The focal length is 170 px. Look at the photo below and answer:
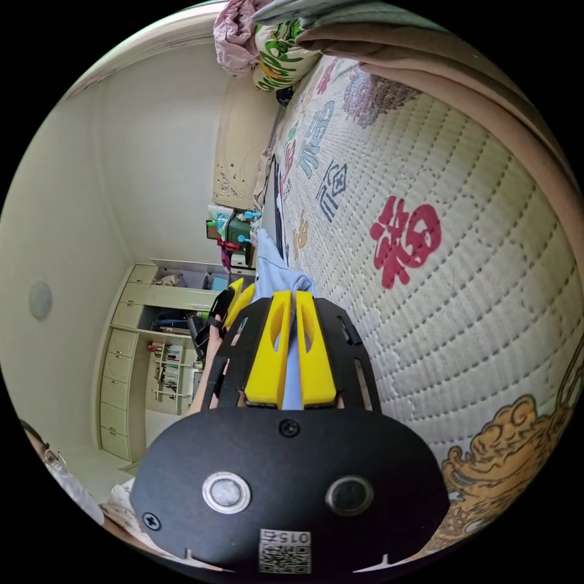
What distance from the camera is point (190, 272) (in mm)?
3138

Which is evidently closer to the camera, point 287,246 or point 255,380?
point 255,380

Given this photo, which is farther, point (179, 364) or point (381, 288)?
point (179, 364)

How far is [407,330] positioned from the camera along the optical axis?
7.7 centimetres

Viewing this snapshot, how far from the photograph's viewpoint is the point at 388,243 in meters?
0.092

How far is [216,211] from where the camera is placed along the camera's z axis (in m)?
2.063

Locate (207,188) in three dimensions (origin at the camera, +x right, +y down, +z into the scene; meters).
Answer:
(-1.112, -1.419, 1.824)

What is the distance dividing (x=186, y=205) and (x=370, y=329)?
275.1 centimetres

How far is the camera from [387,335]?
0.302ft

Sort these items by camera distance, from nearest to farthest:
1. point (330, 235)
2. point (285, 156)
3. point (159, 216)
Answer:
point (330, 235) < point (285, 156) < point (159, 216)

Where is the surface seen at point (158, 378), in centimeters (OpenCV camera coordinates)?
(-241.0, 145.3, 231.7)

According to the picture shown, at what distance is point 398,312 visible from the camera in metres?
0.085

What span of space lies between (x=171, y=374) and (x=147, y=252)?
7.528ft

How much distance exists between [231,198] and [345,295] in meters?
2.372

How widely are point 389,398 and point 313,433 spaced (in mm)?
67

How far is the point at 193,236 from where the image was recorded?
7.914 feet

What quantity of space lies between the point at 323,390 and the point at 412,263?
75 mm

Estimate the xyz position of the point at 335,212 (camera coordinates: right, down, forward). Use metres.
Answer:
(0.043, -0.086, 0.159)

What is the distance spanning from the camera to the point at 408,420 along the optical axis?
2.58 inches

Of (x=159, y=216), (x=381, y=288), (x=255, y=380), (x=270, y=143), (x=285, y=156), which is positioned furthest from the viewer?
(x=159, y=216)

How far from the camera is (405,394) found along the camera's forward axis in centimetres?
7.2

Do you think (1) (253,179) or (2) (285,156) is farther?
(1) (253,179)

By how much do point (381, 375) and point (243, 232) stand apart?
2314mm
